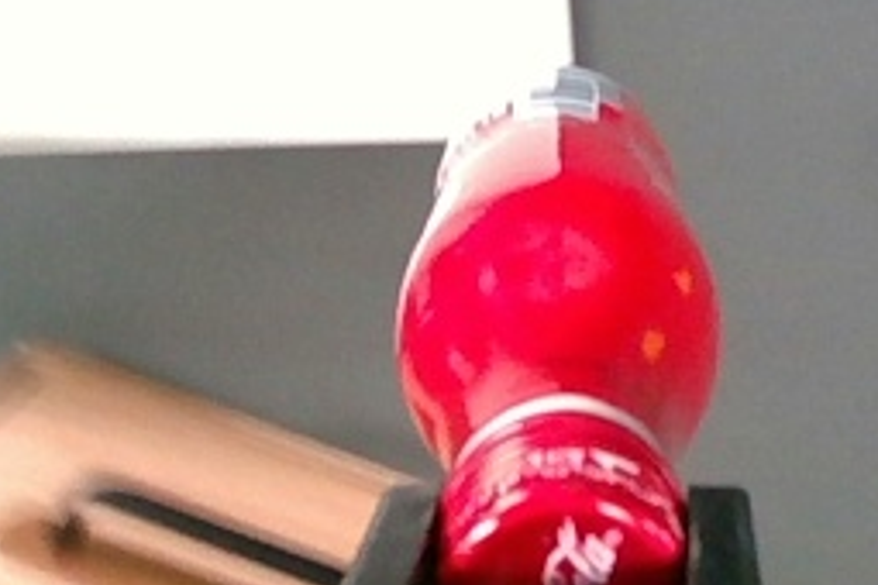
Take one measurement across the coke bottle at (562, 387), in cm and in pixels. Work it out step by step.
Physical size ~ 4.3 cm
Edge pixels: (404, 387), (711, 387)
Size in pixels = 711 - 404 = 307 px
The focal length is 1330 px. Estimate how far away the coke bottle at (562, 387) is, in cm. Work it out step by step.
Depth = focal length * physical size / size in pixels = 1330 * 4.3 / 307 = 18.6 cm
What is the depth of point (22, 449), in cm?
53.6
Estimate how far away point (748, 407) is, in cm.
58.5
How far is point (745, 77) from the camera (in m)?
0.548
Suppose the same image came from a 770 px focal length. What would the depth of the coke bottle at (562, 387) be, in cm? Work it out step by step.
Depth = focal length * physical size / size in pixels = 770 * 4.3 / 307 = 10.8 cm
